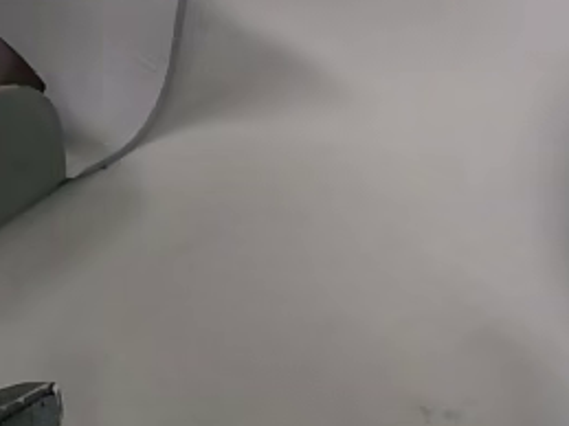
depth from camera for point <392, 396>
(in inches) Roughly is fine. Say it as you would aloud.
Answer: Six inches
depth from camera for point <543, 326>
(in inches) Roughly is fine. Say it as you would aloud.
Answer: Six inches
depth from camera for point <559, 102>
(in inches) Roughly is fine. Say it as you would aloud.
Answer: Eight inches
depth from camera for point <313, 398>
(in inches) Roughly is fine. Say it as you would aloud.
Answer: Six inches
